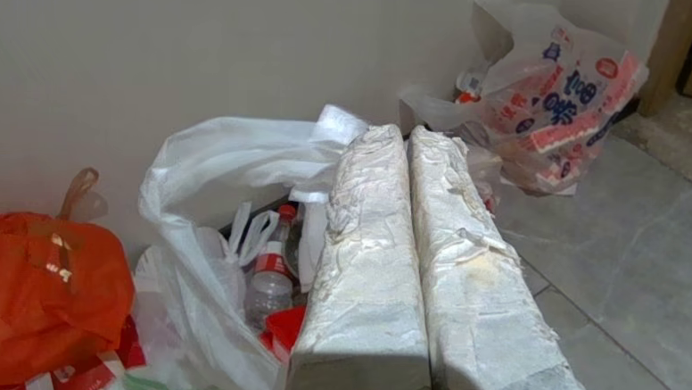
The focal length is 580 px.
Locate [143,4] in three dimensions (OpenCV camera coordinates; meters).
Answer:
(-0.235, -0.220, 0.663)

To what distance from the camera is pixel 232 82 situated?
796 millimetres

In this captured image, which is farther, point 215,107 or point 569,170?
point 569,170

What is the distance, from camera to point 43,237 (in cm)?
64.4

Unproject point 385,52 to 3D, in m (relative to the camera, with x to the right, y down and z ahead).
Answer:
(0.064, -0.230, 0.927)

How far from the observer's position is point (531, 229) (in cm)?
97.1

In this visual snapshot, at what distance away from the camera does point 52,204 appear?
2.467ft

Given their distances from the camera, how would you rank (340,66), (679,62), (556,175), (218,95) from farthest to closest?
(679,62) → (556,175) → (340,66) → (218,95)

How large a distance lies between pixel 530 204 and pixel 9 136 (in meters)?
0.795

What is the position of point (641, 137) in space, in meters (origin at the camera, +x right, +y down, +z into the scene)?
(0.575, -0.111, 1.108)

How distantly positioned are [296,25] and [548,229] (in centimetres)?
53.4

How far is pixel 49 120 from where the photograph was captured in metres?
0.683

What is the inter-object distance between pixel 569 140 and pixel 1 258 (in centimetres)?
82.4

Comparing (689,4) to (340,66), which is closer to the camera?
(340,66)

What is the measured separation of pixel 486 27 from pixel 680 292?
1.767ft

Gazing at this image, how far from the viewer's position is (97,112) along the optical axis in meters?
0.712

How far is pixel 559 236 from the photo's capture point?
95.9cm

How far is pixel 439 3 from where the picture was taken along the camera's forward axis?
92.7 cm

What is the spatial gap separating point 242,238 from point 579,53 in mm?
632

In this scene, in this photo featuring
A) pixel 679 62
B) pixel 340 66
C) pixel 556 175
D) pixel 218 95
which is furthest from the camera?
pixel 679 62

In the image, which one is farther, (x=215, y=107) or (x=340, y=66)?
(x=340, y=66)

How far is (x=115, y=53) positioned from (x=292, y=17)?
23.9 centimetres

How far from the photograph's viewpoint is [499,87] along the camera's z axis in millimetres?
938
